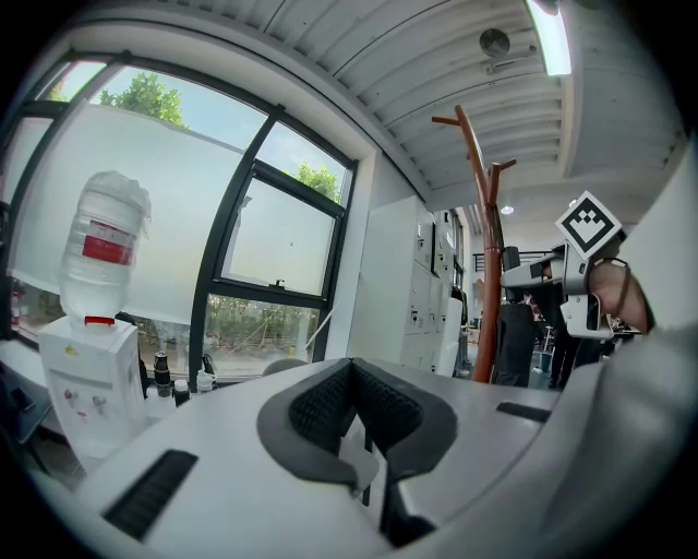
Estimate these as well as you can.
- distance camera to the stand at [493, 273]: 23.8 centimetres
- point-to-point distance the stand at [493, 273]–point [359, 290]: 95.8 centimetres
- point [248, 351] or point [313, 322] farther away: Point [313, 322]
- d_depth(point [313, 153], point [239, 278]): 33.4 centimetres
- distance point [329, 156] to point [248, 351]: 182.7 centimetres
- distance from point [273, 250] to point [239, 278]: 29.8 centimetres
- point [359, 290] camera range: 117.4 centimetres
